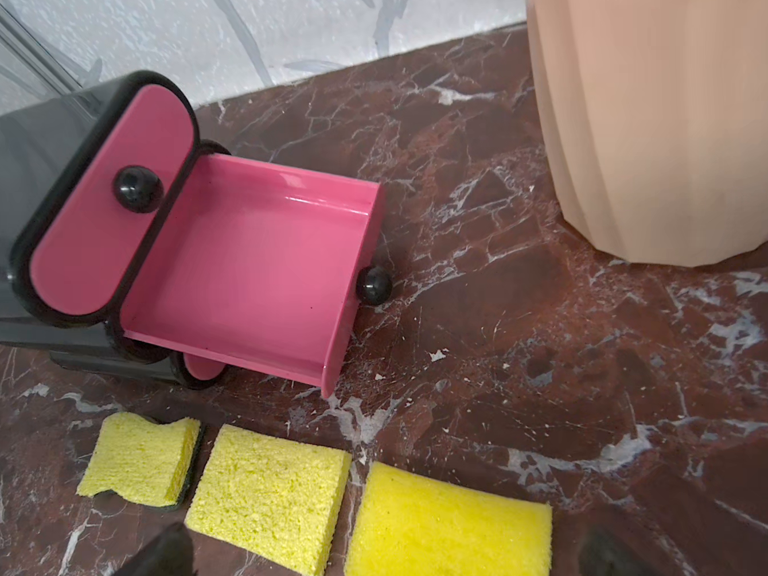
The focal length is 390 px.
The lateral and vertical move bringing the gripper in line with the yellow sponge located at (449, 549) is 3.9 centimetres right and 12.7 centimetres down.
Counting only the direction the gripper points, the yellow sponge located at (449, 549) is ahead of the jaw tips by 8.5 centimetres.
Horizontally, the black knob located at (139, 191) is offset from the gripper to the left.
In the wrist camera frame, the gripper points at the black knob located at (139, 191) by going up.
